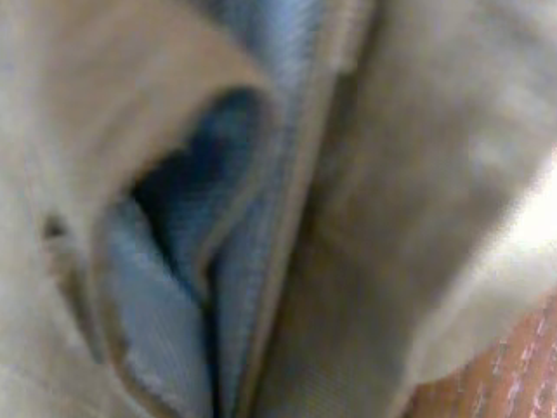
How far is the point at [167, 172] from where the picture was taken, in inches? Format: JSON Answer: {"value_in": 5}
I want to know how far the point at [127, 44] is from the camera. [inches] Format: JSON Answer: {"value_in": 5}
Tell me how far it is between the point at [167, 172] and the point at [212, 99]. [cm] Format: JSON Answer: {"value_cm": 2}
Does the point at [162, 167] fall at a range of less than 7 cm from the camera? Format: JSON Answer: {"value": false}
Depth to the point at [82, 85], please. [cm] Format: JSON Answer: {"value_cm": 14}
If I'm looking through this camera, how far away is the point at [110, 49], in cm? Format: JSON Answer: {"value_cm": 14}
